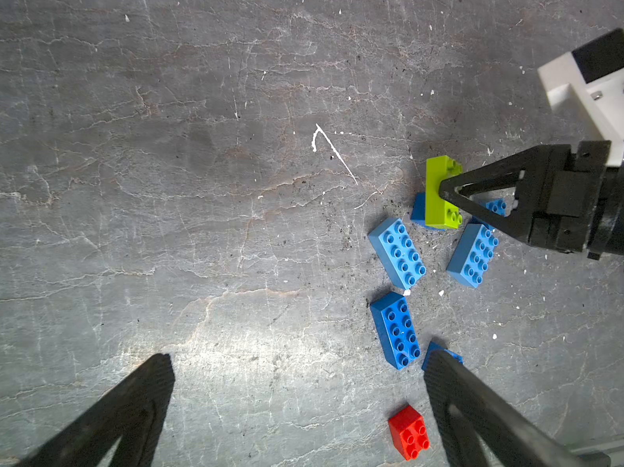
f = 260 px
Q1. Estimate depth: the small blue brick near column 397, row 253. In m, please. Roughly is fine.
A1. 0.26

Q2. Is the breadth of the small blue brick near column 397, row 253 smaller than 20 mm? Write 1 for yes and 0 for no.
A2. 0

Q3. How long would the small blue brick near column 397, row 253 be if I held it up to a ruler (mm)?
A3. 68

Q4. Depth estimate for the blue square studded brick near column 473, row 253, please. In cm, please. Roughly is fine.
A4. 30

